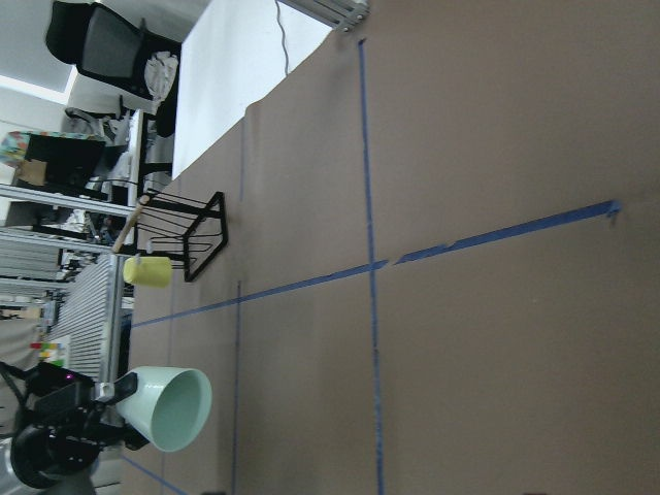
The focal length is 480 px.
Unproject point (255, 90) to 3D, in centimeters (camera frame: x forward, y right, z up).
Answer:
(125.9, -20.1, 41.1)

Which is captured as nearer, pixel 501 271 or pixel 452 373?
pixel 501 271

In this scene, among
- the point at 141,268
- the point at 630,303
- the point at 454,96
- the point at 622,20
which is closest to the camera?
the point at 630,303

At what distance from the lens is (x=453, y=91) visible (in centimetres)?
55.1

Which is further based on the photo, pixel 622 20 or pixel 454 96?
pixel 454 96

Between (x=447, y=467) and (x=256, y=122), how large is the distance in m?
0.739

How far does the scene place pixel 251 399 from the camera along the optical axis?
0.848 meters

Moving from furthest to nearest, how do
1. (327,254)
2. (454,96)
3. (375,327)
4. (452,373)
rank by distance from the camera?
(327,254) > (375,327) > (454,96) > (452,373)

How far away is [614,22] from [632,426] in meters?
0.335

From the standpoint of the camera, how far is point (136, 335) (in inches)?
59.35

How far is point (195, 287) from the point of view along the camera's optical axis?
3.744 ft

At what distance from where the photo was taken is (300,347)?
739mm

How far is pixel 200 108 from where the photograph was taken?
5.262 feet

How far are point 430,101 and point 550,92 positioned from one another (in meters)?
0.157

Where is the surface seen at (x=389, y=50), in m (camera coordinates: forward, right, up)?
(0.657, 0.080, 0.270)

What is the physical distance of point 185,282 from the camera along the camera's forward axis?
3.947ft

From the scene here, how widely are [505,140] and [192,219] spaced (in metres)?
0.892

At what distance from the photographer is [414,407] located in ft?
1.765

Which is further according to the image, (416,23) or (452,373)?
(416,23)

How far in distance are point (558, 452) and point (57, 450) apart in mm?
539

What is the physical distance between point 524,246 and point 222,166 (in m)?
0.803

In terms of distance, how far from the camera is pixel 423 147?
1.899 ft

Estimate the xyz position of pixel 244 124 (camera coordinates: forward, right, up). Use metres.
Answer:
(1.022, -0.185, 0.261)
